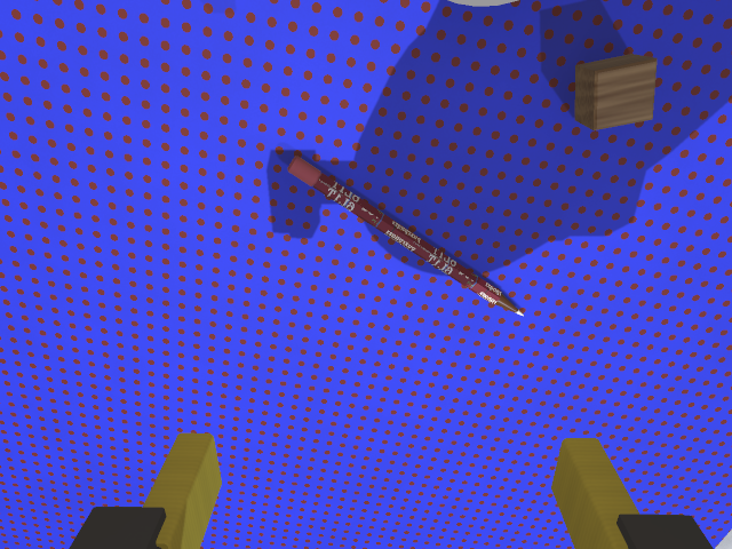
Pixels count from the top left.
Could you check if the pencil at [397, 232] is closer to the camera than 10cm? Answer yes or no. no
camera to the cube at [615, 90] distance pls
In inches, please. 7.2in
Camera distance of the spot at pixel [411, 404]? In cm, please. 28.7cm
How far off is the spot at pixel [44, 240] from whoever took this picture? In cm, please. 24.1cm
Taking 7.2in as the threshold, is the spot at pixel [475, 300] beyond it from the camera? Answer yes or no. yes
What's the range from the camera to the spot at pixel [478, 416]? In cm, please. 29.1cm
